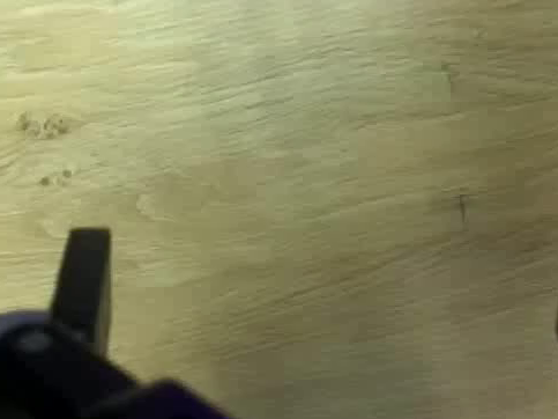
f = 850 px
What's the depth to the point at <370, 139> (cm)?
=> That's 40.2 cm.
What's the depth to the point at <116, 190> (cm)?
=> That's 40.5 cm.
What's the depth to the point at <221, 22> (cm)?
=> That's 38.2 cm.
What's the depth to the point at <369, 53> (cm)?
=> That's 38.9 cm.
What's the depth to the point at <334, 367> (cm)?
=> That's 44.1 cm.
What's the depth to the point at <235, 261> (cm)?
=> That's 41.9 cm.
